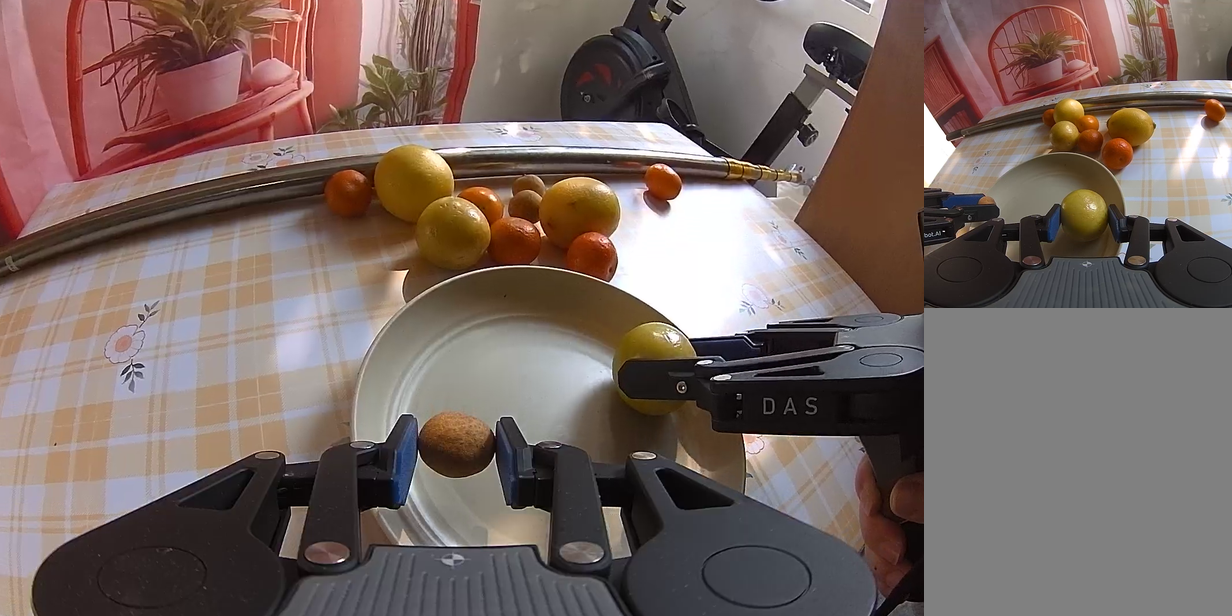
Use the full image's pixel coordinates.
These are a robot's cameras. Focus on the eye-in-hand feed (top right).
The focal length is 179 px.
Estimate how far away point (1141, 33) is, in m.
0.630
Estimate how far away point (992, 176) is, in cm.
29.8
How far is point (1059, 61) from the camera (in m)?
0.617
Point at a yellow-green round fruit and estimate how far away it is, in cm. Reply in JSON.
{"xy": [1084, 214], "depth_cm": 12.5}
